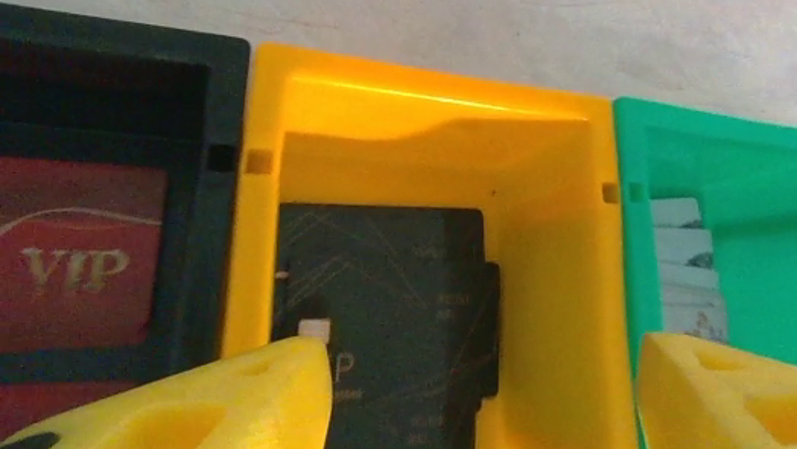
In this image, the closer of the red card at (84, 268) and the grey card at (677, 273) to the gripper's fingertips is the red card.
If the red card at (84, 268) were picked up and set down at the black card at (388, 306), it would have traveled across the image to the right.
